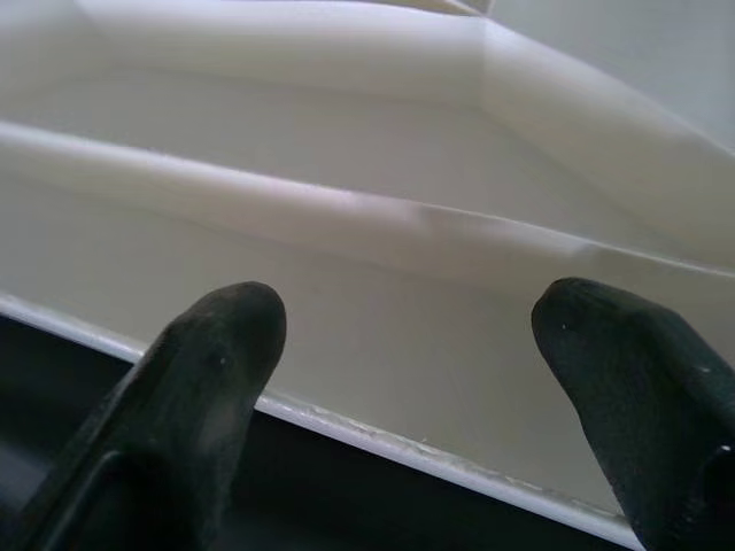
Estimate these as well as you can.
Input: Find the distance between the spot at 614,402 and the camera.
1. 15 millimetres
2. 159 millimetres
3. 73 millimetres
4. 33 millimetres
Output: 3. 73 millimetres
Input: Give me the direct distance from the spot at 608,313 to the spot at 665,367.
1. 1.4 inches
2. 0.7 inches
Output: 2. 0.7 inches
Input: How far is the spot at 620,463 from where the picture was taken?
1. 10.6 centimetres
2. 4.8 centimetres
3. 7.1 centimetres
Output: 3. 7.1 centimetres
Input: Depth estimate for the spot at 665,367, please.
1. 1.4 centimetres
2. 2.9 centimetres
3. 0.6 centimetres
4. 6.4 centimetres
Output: 4. 6.4 centimetres
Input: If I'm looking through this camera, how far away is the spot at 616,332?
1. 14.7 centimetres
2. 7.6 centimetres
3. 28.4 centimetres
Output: 2. 7.6 centimetres
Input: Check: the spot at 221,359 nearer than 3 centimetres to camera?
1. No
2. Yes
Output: 1. No
